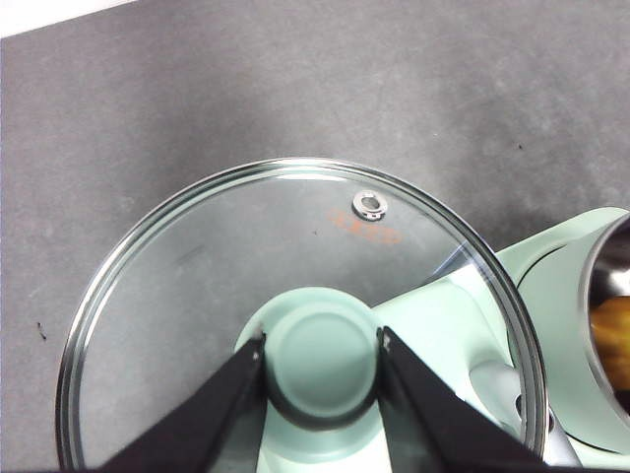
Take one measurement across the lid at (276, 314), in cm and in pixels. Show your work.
Real size: about 14.8 cm
Endpoints: (73, 325), (520, 301)
Size in the image = sqrt((520 - 73)^2 + (325 - 301)^2) = 448 px
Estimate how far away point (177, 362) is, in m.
0.36
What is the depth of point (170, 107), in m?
0.42
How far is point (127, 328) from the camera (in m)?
0.36
